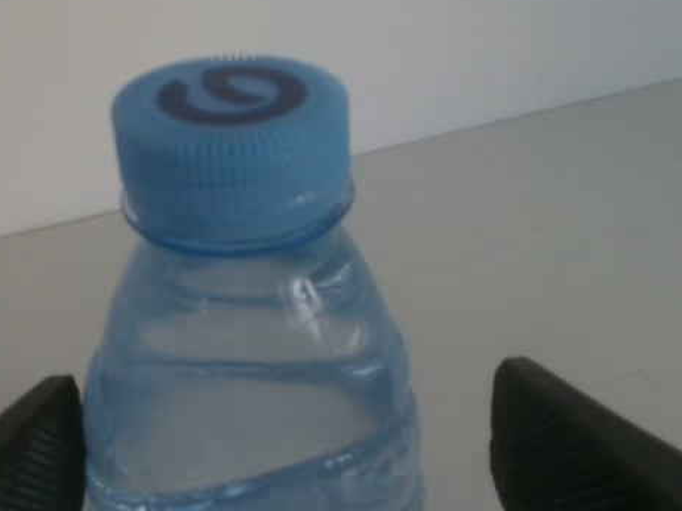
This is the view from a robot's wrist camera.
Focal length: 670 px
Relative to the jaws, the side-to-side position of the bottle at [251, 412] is 0.5 inches to the left.
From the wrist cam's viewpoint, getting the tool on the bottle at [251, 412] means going down.
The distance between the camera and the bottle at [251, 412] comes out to 10.0 inches.
